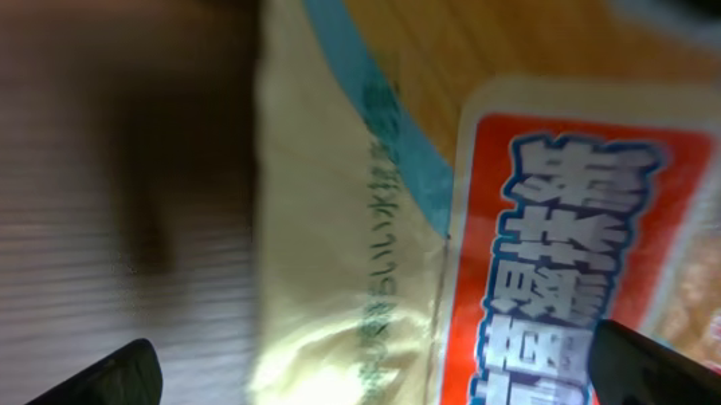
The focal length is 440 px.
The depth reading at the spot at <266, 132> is 12.1 cm.
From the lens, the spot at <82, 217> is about 11.4 cm away.
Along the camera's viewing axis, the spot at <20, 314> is 11.4 cm out.
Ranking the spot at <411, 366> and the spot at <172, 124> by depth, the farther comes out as the spot at <411, 366>.
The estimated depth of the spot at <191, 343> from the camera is 12.4 cm.
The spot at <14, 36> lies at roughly 10.6 cm from the camera.
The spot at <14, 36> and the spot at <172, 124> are 4.1 cm apart.
